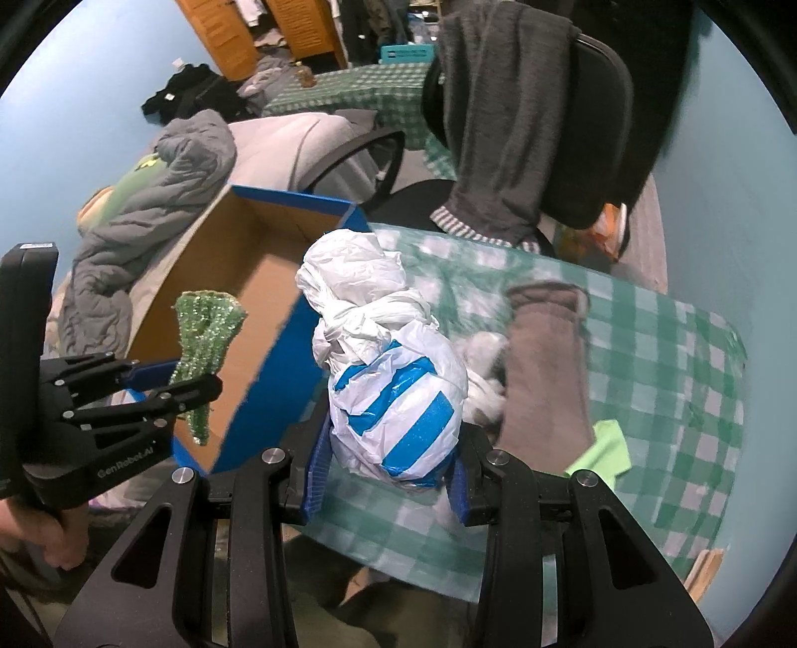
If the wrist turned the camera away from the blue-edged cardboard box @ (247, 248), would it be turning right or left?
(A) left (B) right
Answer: (B)
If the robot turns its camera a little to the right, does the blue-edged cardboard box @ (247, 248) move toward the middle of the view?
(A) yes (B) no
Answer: (B)
